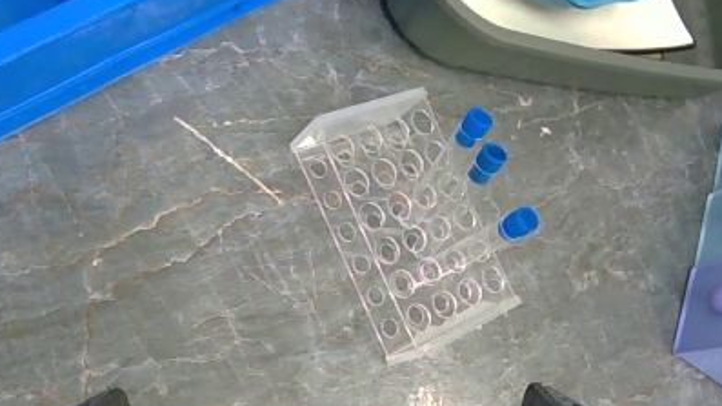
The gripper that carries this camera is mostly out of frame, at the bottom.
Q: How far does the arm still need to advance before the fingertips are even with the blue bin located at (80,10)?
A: 169 mm.
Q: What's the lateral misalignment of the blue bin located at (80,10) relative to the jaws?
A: Left 90 mm.
